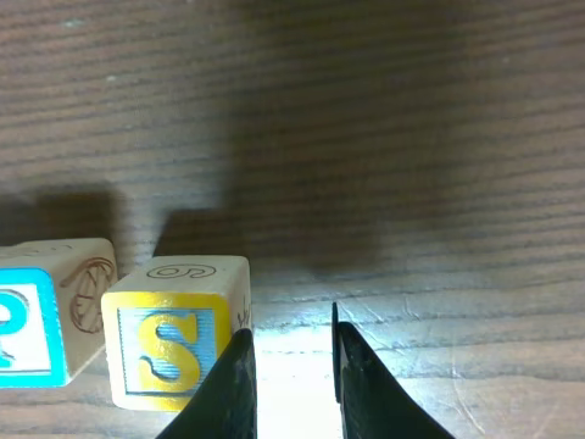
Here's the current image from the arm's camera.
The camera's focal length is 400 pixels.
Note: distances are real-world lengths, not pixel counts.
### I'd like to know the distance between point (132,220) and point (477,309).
about 4.2in

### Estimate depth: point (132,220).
about 4.6in

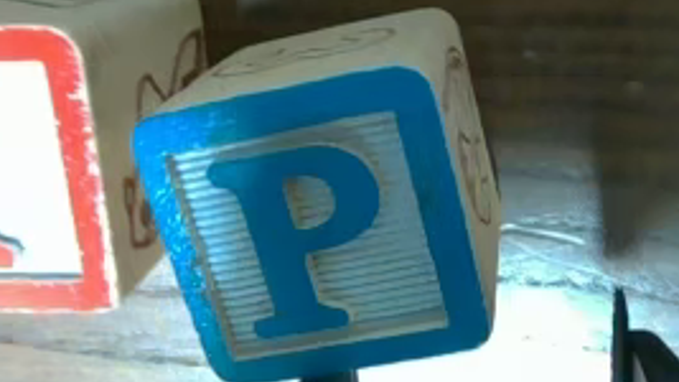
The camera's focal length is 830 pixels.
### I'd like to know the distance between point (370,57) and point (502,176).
about 1.4in

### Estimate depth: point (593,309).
about 4.4in

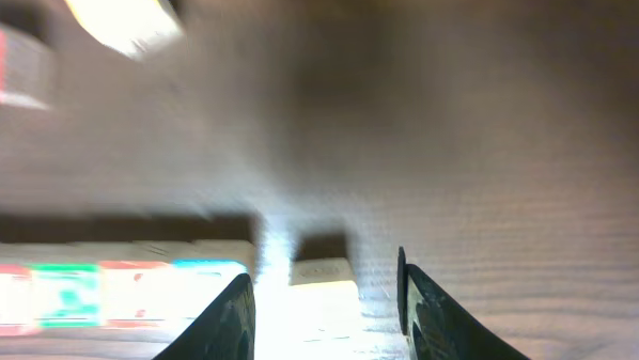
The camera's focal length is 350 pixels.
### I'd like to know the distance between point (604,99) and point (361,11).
about 5.2in

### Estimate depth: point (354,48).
about 6.5in

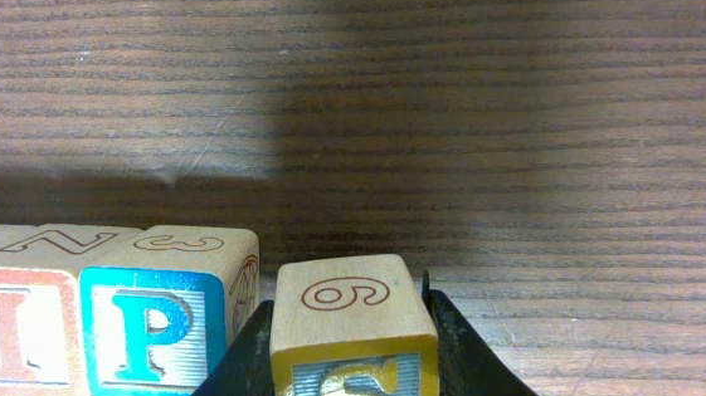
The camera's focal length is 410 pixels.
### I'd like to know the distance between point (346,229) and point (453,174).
about 1.2in

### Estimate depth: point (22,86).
about 4.0in

